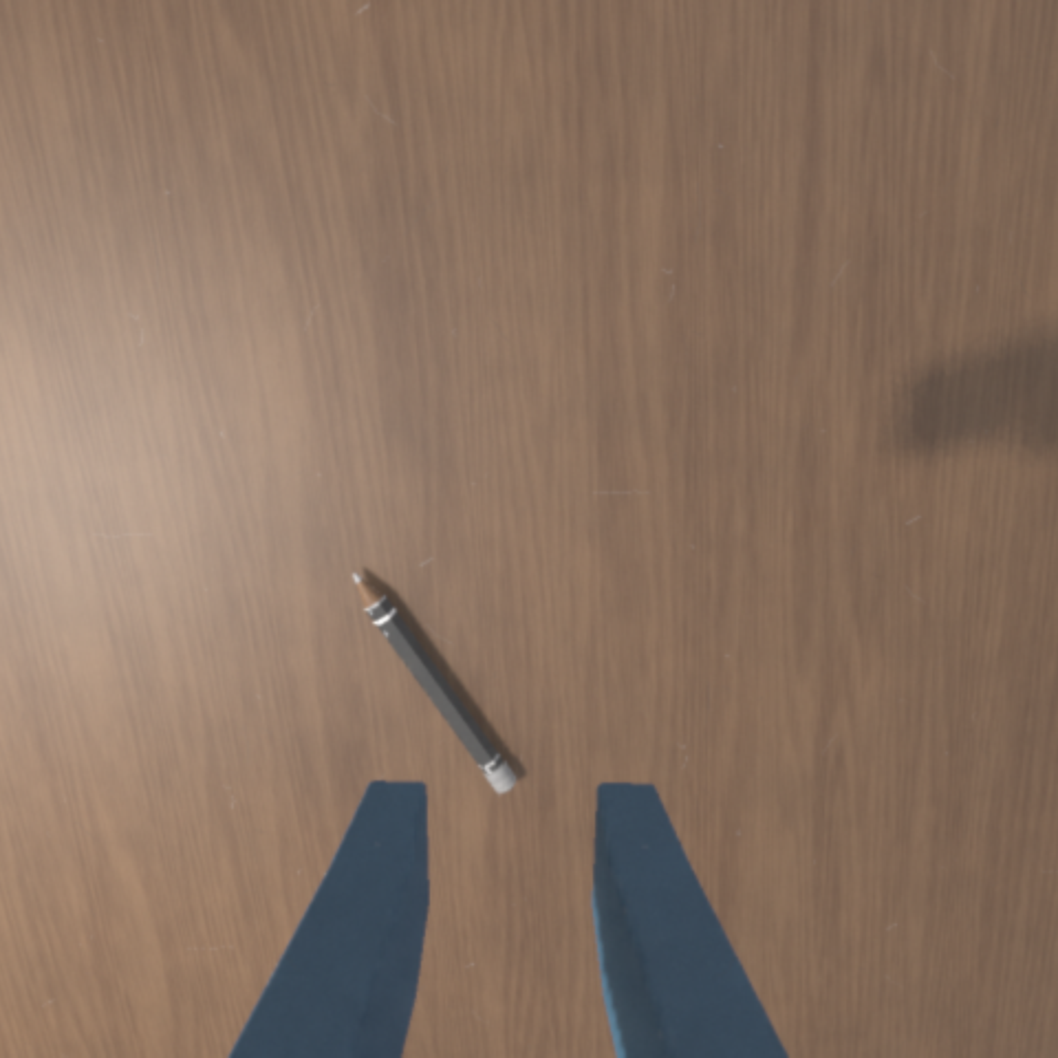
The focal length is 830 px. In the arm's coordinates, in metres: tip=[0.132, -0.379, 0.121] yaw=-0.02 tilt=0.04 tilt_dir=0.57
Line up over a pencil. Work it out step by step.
Pencil: pixel (435, 686)
Spot straight below the gripper: (495, 524)
Gap right in the picture ≈ -0.024 m
Gap up in the picture ≈ -0.062 m
Picture right, in the arm's axes = (cos(yaw), sin(yaw)) = (cos(-0.02), sin(-0.02)) = (1.000, -0.020)
Picture up, in the arm's axes = (-sin(yaw), cos(yaw)) = (0.020, 1.000)
Move = gap right × picture right + gap up × picture up = -0.024 × (1.000, -0.020) + (-0.062) × (0.020, 1.000) = (-0.025, -0.062) m
Goal = tip + move = (0.132, -0.379) + (-0.025, -0.062) = (0.107, -0.441) m
Length of the move = √((-0.025)² + (-0.062)²) = 0.067 m
Already lined up (within 0.02 m)? 0.067 ≥ 0.02, so no
